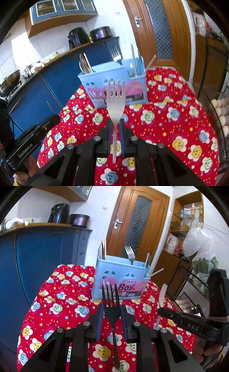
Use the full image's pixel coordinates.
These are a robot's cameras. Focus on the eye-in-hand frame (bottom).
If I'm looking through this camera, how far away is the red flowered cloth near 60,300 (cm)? 23.3 cm.
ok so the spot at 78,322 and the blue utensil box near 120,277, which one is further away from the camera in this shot That would be the blue utensil box near 120,277.
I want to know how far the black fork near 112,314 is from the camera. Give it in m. Somewhere near 0.115 m.
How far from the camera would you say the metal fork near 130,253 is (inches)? Roughly 11.7 in.
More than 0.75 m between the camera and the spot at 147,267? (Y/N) N
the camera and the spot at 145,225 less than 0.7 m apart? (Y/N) N
